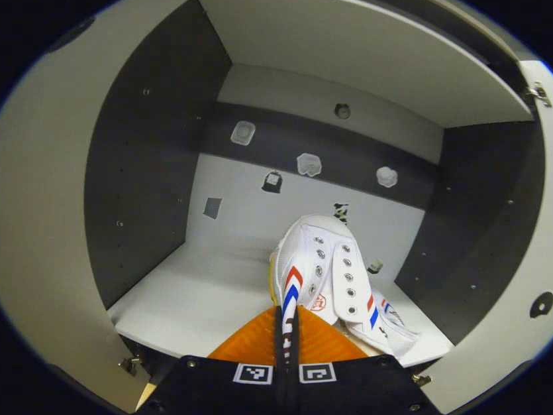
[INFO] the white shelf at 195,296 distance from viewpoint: 10.3 inches
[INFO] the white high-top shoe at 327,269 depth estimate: 6.8 inches
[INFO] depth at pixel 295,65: 11.5 inches
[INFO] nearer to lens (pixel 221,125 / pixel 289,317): pixel 289,317
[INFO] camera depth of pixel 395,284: 15.8 inches
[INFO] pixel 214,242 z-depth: 16.4 inches
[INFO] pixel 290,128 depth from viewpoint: 13.9 inches
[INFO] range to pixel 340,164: 14.4 inches
